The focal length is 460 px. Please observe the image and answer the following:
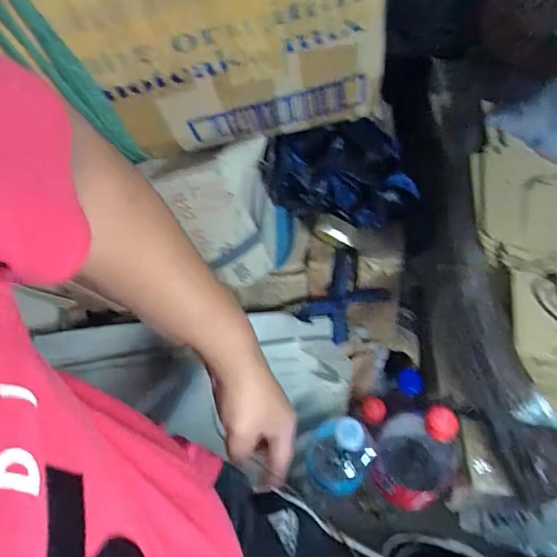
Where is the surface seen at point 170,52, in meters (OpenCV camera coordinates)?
(-0.080, -0.167, 0.343)

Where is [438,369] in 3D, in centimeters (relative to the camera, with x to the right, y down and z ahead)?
(22.0, 12.5, 63.8)

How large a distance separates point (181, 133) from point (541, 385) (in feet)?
1.199

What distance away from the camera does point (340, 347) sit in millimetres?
592

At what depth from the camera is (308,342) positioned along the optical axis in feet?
1.919

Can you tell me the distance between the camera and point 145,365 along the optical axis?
0.562m

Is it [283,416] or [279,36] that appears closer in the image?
[279,36]

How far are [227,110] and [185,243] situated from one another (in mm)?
138

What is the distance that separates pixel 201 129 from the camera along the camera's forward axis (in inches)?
16.59

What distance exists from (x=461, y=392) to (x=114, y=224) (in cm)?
50.6

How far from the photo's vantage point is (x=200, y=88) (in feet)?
1.231

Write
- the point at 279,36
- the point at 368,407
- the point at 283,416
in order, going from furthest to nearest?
1. the point at 368,407
2. the point at 283,416
3. the point at 279,36

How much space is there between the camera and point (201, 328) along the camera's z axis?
0.342 m

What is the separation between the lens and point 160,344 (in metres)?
0.560

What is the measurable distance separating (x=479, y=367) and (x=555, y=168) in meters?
0.271

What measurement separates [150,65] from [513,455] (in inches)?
21.42

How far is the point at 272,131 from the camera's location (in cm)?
44.4

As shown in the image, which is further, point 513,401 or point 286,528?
point 513,401

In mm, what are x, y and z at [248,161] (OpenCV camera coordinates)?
(-29, -113, 444)

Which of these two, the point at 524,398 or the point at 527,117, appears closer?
the point at 524,398

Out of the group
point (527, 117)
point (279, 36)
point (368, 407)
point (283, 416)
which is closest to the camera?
point (279, 36)

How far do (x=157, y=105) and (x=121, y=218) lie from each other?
13.6 centimetres

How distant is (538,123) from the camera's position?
492 mm
